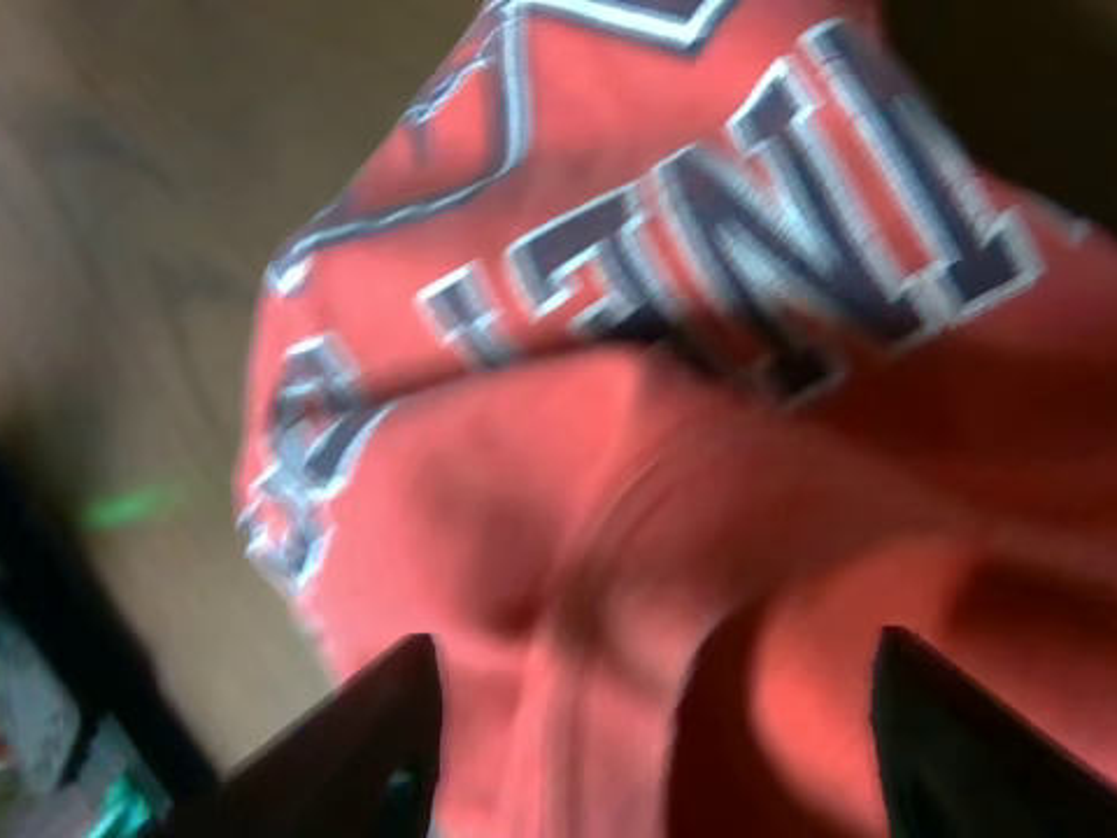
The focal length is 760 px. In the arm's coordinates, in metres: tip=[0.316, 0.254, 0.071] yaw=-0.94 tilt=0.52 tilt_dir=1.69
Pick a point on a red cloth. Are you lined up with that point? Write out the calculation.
Red cloth: at (971, 455)
Going straight down, the gripper lands at: (674, 667)
Error right in the picture ~ 0.033 m
Error up in the picture ~ 0.028 m
Picture right, in the arm's axes = (cos(yaw), sin(yaw)) = (cos(-0.94), sin(-0.94)) = (0.590, -0.808)
Picture up, in the arm's axes = (-sin(yaw), cos(yaw)) = (0.808, 0.590)
Move = error right * picture right + error up * picture up = 0.033 * (0.590, -0.808) + 0.028 * (0.808, 0.590) = (0.042, -0.010) m
New position = tip + move = (0.316, 0.254) + (0.042, -0.010) = (0.358, 0.244) m
Length of the move = sqrt(0.042**2 + (-0.010)**2) = 0.043 m
Lined up (within 0.02 m)? 0.043 >= 0.02, so no
